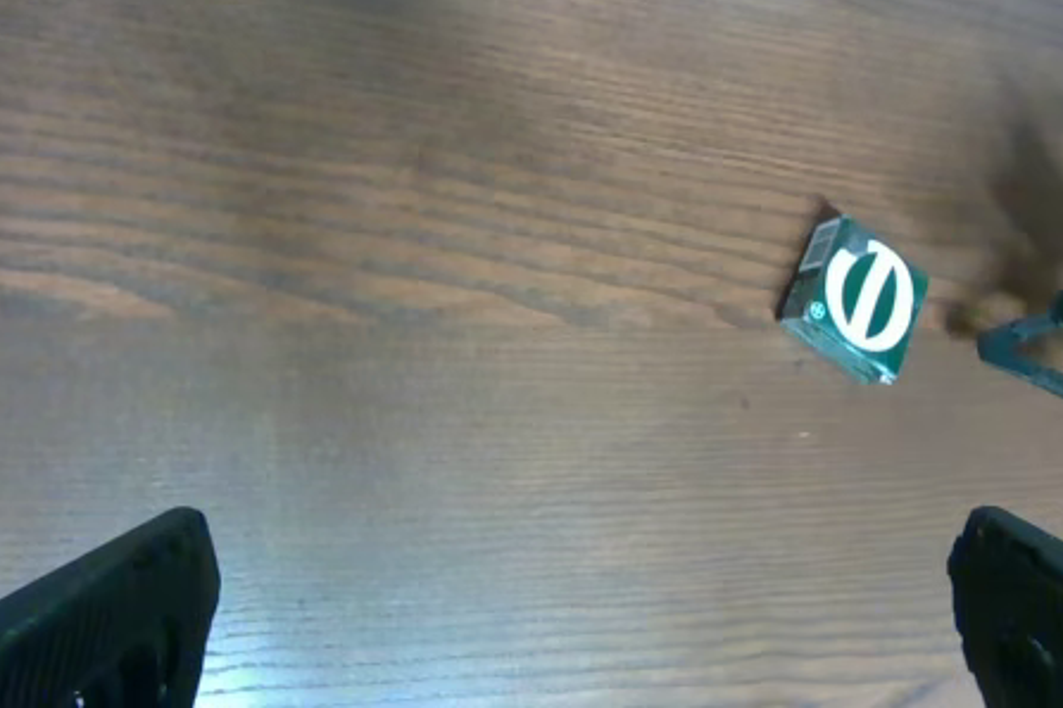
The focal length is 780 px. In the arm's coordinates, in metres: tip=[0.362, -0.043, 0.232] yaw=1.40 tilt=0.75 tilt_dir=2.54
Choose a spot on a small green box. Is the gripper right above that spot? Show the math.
Small green box: pixel (852, 302)
Where the gripper would land: (361, 476)
Gap right in the picture ≈ 0.221 m
Gap up in the picture ≈ 0.082 m
Picture right, in the arm's axes = (cos(yaw), sin(yaw)) = (cos(1.40), sin(1.40)) = (0.170, 0.985)
Picture up, in the arm's axes = (-sin(yaw), cos(yaw)) = (-0.985, 0.170)
Move = gap right * picture right + gap up * picture up = 0.221 * (0.170, 0.985) + 0.082 * (-0.985, 0.170) = (-0.043, 0.232) m
Goal = tip + move = (0.362, -0.043) + (-0.043, 0.232) = (0.319, 0.189) m
Length of the move = sqrt((-0.043)^2 + 0.232^2) = 0.236 m
Lined up (within 0.02 m)? 0.236 >= 0.02, so no
